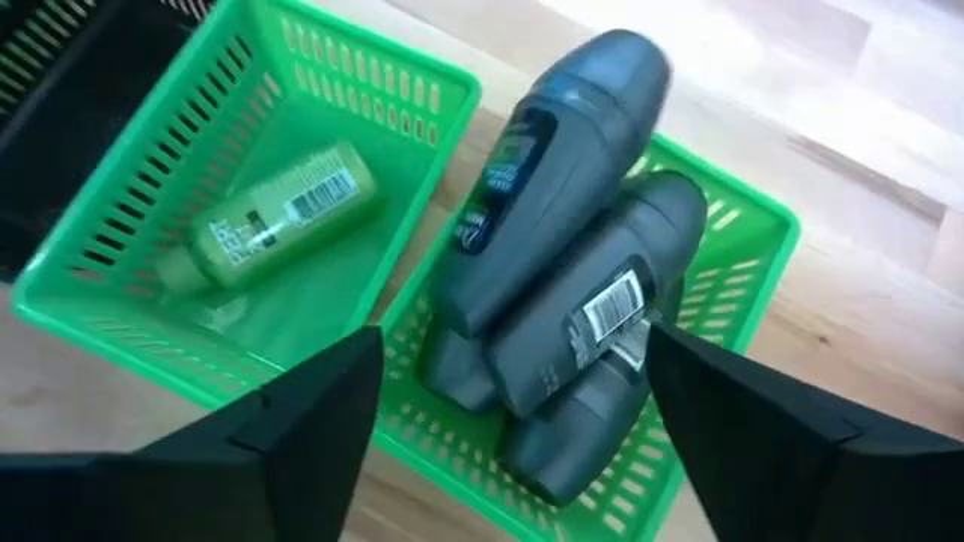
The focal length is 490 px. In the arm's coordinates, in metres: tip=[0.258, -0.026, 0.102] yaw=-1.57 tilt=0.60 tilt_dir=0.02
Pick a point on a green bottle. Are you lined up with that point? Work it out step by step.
Green bottle: pixel (279, 211)
Where the gripper would land if lowered straight down: (515, 363)
Offset right in the picture ~ -0.096 m
Offset up in the picture ~ 0.064 m
Picture right, in the arm's axes = (cos(yaw), sin(yaw)) = (cos(-1.57), sin(-1.57)) = (0.001, -1.000)
Picture up, in the arm's axes = (-sin(yaw), cos(yaw)) = (1.000, 0.001)
Move = offset right * picture right + offset up * picture up = -0.096 * (0.001, -1.000) + 0.064 * (1.000, 0.001) = (0.064, 0.096) m
Goal = tip + move = (0.258, -0.026) + (0.064, 0.096) = (0.322, 0.070) m
Length of the move = sqrt(0.064**2 + 0.096**2) = 0.115 m
Lined up (within 0.02 m)? 0.115 >= 0.02, so no
